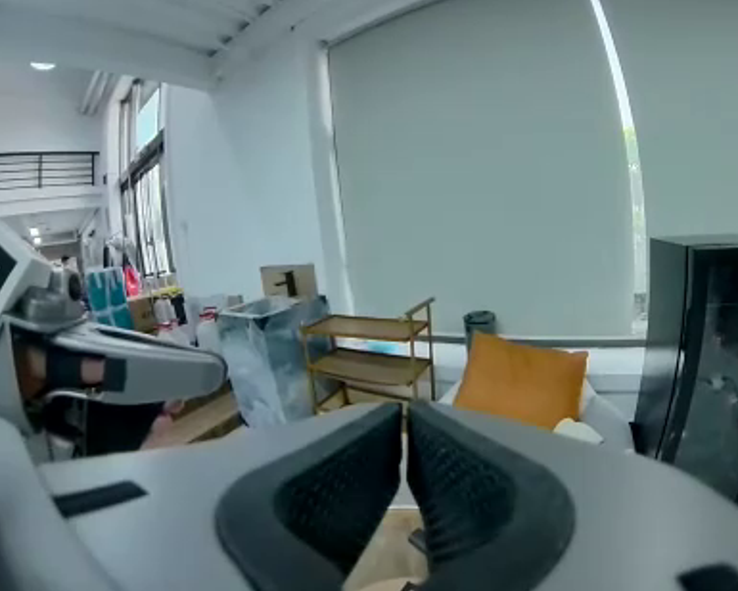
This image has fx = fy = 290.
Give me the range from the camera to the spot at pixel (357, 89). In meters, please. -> I'd say 1.63 m.
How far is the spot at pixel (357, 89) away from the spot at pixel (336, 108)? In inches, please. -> roughly 8 in
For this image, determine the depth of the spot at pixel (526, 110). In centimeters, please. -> About 114 cm from the camera.
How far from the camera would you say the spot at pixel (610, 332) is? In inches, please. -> The camera is 47 in from the spot at pixel (610, 332).
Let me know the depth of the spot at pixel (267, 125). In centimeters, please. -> Estimated at 190 cm.
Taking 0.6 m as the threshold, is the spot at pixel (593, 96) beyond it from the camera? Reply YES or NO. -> YES
